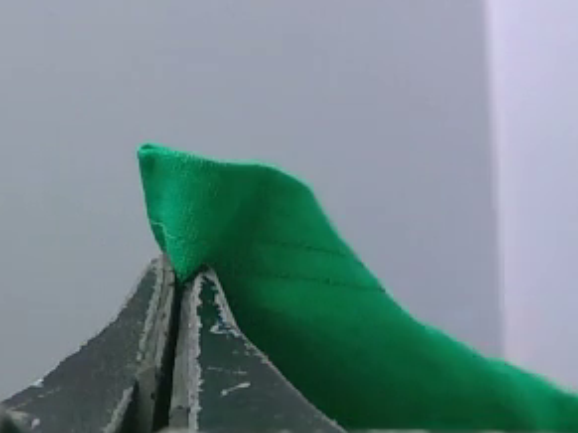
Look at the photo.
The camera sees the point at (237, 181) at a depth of 149 mm.
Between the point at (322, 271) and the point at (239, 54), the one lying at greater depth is the point at (239, 54).
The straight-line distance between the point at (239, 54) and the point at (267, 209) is 708 mm.
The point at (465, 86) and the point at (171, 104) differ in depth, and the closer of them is the point at (171, 104).
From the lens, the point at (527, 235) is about 1105 mm away.
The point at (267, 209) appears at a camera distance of 153 mm.
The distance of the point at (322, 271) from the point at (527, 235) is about 996 mm.
